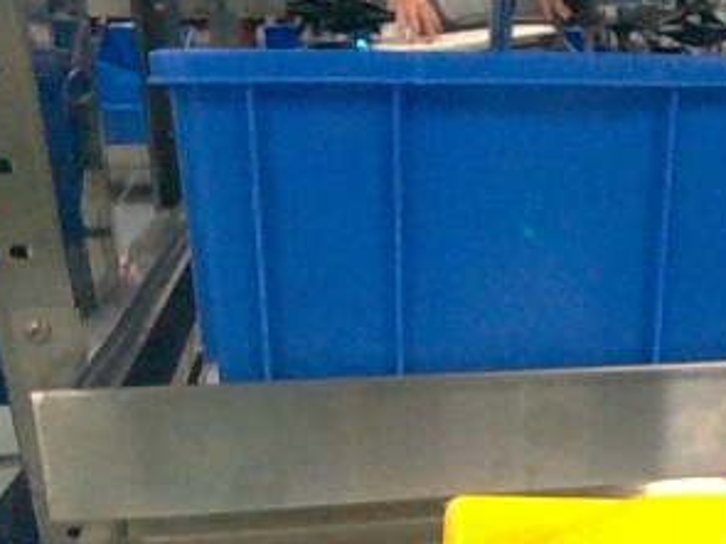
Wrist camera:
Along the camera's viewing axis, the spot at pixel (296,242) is forty-eight centimetres out.
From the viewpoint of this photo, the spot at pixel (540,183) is forty-eight centimetres away.
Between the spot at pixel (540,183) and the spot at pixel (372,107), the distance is nine centimetres.
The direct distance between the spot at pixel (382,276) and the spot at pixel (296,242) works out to four centimetres.
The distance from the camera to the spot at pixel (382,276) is forty-nine centimetres.
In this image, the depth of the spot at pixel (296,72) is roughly forty-six centimetres.
